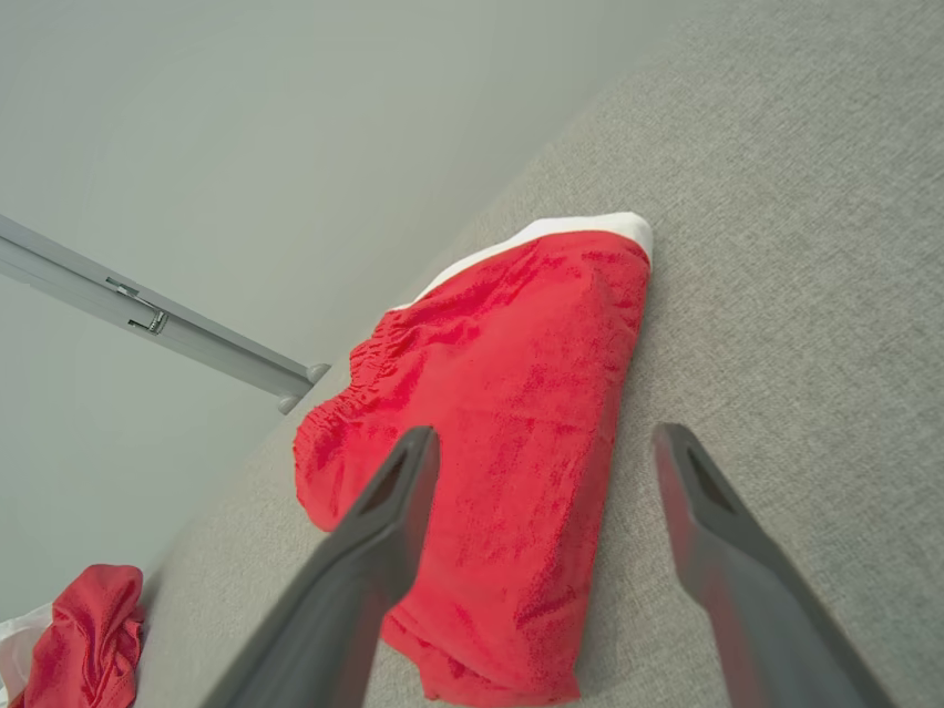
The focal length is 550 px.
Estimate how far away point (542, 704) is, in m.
0.15
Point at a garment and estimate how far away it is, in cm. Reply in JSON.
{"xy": [494, 361], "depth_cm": 18.5}
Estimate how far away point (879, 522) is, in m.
0.13
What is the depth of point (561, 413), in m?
0.17
